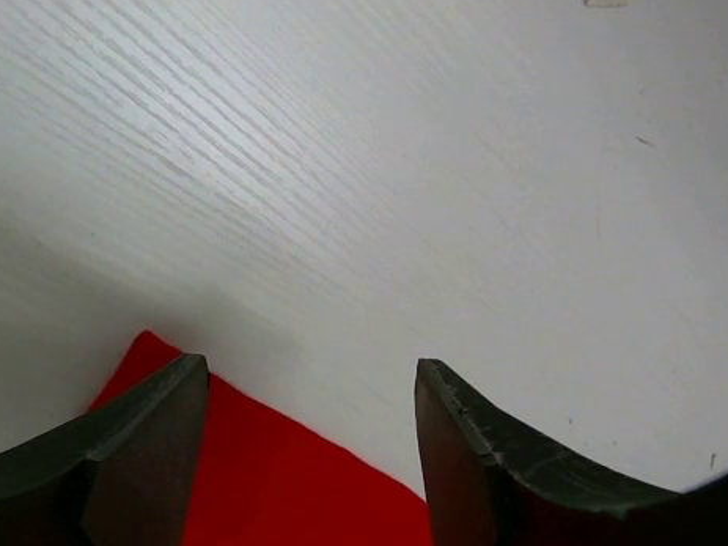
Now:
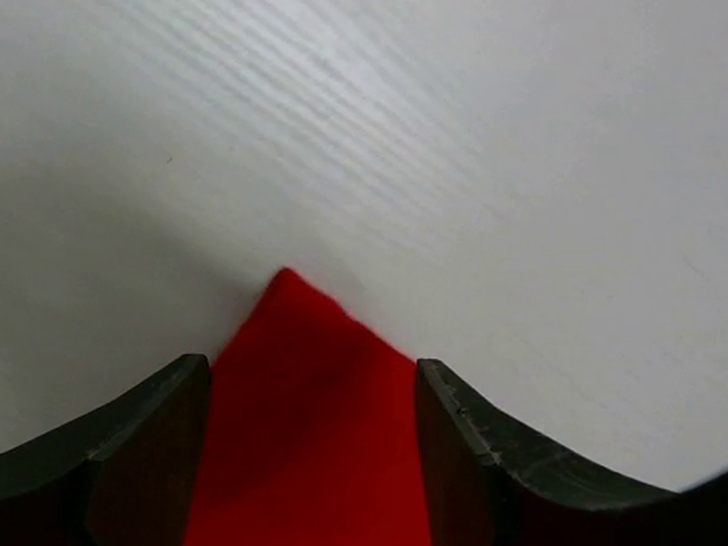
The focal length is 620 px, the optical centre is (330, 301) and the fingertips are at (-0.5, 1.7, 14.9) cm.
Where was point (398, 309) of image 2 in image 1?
[255, 365]
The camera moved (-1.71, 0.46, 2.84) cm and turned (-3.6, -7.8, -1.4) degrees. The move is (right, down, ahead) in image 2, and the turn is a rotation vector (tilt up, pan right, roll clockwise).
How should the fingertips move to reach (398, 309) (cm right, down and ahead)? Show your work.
In image 1: (255, 365)
Lens distortion: small
Corrected for the turn = (255, 365) rotated by (3.6, 7.8, 1.4) degrees = (339, 325)
Parallax in x = 339 − 398 = -59 px
Pixels from centre = 339 − 330 = 9 px
Depth = (focal length × move right − pixels from centre × move ahead) ÷ parallax = (620 × (-1.71) − 9 × 2.84) ÷ (-59) = (-1060.2 − 25.56) ÷ (-59) = -1085.76 ÷ (-59) = 18.4 cm
Right of the camera = (x − centre x) × depth ÷ focal length = (398 − 330) × 18.4 ÷ 620 = 2.0 cm
Down from the camera = (y − centre y) × depth ÷ focal length = (309 − 301) × 18.4 ÷ 620 = 0.2 cm
From the fingertips = (right, down, depth) − fingertips = (2.0, 0.2, 18.4) − (-0.5, 1.7, 14.9) = (2.5, -1.5, 3.5) cm
Between the fingers? no
